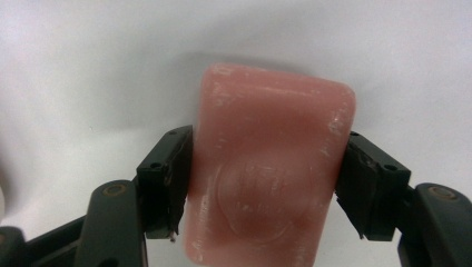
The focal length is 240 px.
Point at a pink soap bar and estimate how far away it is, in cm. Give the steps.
Position in the image: (276, 116)
Edge pixels: (193, 161), (335, 181)
Span in pixels = sqrt((335 - 193)**2 + (181 - 161)**2) = 143 px
Actual span ~ 4.6 cm
Distance = focal length * actual span / span in pixels = 240 * 4.6 / 143 = 7.7 cm
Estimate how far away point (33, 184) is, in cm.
11.1
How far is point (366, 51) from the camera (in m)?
0.100
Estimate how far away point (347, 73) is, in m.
0.102
